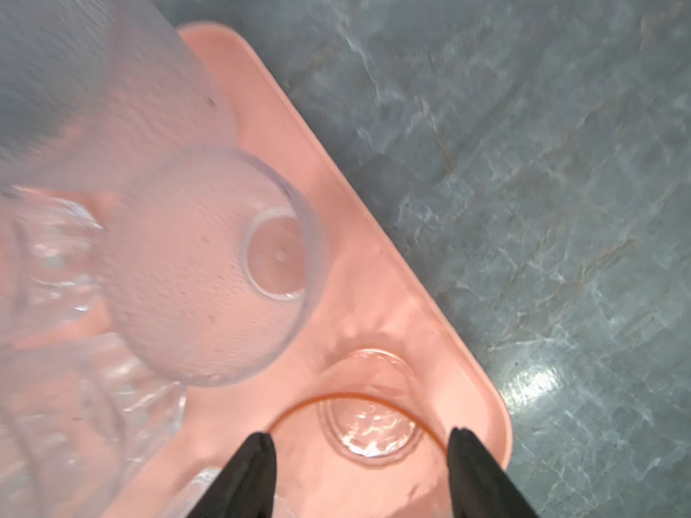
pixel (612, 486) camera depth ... 17.9 cm.
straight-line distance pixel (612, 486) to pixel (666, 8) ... 22.1 cm.
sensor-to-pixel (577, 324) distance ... 17.7 cm.
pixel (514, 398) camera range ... 18.4 cm.
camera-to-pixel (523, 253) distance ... 17.9 cm.
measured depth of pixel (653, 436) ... 17.4 cm.
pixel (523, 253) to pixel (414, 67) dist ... 10.7 cm.
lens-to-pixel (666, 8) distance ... 16.2 cm.
